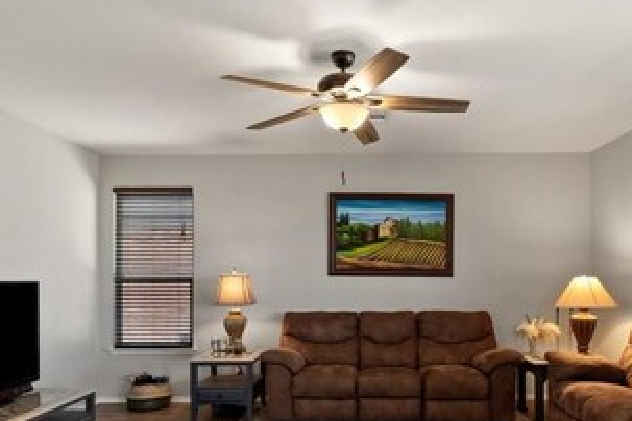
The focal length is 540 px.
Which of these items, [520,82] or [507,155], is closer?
[520,82]

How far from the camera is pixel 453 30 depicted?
287cm

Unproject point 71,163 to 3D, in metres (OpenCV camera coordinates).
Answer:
(-2.25, -0.38, 5.31)

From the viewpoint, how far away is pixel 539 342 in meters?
5.16

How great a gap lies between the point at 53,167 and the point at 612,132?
195 inches

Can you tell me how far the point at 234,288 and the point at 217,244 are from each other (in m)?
0.73

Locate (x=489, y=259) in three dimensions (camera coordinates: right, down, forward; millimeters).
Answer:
(1835, 544, 5504)

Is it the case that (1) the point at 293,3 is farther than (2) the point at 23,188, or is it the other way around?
(2) the point at 23,188

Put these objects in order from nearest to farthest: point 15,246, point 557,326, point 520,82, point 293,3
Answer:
1. point 293,3
2. point 520,82
3. point 15,246
4. point 557,326

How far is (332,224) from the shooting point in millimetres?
5653

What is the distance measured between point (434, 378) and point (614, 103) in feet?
8.46

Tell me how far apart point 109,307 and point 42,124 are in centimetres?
197

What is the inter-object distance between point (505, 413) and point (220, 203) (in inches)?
137

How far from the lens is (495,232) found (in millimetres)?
5534

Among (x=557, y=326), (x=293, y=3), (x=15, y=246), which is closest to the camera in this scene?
(x=293, y=3)

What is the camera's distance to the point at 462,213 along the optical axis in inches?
220

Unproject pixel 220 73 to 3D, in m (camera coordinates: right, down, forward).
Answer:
(-0.57, -0.81, 3.53)

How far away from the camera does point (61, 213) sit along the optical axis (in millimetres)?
5085

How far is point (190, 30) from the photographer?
295 cm

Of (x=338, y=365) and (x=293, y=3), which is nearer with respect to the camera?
(x=293, y=3)

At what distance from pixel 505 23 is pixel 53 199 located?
13.1 ft

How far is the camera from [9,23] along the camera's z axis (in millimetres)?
2972

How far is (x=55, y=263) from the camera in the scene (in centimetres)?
493
